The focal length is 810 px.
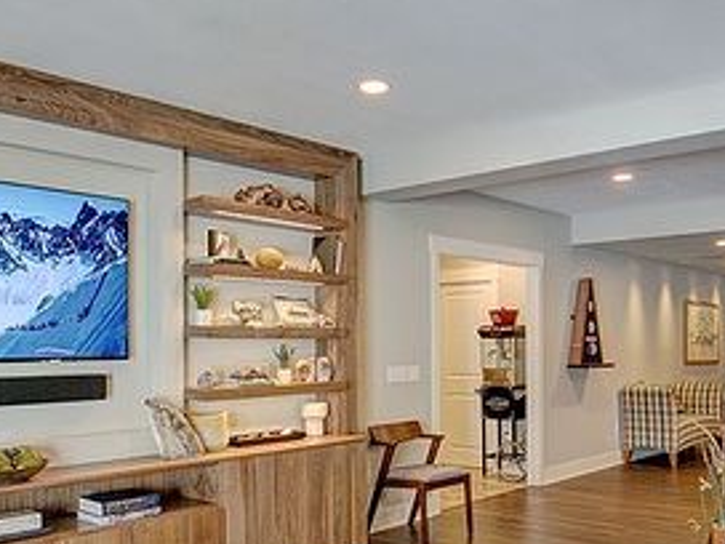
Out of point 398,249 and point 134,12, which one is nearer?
point 134,12

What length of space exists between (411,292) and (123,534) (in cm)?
280

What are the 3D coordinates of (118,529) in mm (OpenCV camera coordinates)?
(-1073, 1150, 3576)

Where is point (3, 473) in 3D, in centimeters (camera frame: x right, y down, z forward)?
(-148, 85, 340)

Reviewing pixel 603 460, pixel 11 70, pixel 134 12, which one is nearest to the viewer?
pixel 134 12

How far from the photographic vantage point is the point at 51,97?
3880 mm

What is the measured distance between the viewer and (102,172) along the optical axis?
4223 millimetres

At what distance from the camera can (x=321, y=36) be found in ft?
10.9

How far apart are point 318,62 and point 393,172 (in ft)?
5.20

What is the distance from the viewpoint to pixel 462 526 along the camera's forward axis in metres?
5.51

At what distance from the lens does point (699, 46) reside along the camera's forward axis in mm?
3329

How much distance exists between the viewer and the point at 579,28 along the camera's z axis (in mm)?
3160

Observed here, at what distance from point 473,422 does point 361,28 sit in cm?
555

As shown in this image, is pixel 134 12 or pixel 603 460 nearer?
pixel 134 12

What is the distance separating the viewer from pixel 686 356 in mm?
9582

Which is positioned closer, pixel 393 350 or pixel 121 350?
pixel 121 350

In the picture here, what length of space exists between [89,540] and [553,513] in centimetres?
352

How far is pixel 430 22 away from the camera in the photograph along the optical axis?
10.3 ft

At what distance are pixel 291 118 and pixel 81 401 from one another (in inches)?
72.7

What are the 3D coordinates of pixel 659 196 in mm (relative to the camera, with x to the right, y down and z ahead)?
(2460, -609, 6598)

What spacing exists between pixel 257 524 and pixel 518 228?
374 cm

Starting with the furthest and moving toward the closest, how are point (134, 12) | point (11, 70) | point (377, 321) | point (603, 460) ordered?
1. point (603, 460)
2. point (377, 321)
3. point (11, 70)
4. point (134, 12)

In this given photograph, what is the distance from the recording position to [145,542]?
3.65 m
